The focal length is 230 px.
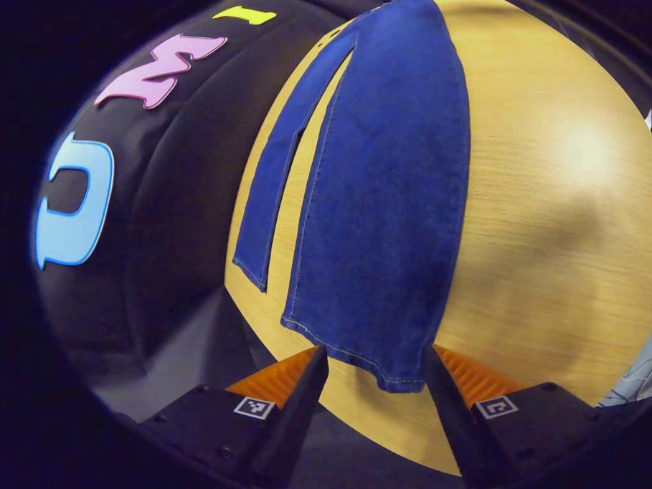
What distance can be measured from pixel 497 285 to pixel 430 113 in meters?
0.17

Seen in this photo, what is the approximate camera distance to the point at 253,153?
0.61 metres

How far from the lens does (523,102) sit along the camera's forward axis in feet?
0.29

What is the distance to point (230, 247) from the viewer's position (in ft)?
2.07

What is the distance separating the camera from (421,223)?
0.15 metres

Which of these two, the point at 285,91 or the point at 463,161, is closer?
the point at 463,161

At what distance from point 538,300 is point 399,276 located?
102mm

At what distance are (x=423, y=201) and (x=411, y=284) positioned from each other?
0.230 feet

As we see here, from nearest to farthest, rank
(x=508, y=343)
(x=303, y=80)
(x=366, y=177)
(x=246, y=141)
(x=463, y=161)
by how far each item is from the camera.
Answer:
(x=508, y=343) < (x=463, y=161) < (x=366, y=177) < (x=303, y=80) < (x=246, y=141)

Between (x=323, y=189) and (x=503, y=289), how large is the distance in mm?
216

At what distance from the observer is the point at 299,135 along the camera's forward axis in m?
0.38

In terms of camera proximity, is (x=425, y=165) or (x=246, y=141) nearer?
(x=425, y=165)

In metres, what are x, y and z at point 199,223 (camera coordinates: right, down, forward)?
(-0.362, -0.067, 0.575)

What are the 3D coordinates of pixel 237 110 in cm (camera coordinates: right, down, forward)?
(-29.4, -44.6, 54.4)

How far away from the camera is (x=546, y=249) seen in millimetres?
84

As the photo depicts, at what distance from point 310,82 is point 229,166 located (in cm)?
34.7

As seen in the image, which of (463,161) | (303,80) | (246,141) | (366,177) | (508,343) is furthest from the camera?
(246,141)

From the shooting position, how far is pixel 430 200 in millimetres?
150

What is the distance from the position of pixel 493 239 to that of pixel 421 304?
71 mm

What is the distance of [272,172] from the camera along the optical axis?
0.43m

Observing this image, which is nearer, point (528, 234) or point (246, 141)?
point (528, 234)

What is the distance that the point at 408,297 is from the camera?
0.16 meters

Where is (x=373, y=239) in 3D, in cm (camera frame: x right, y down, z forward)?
(4.0, -0.5, 19.0)
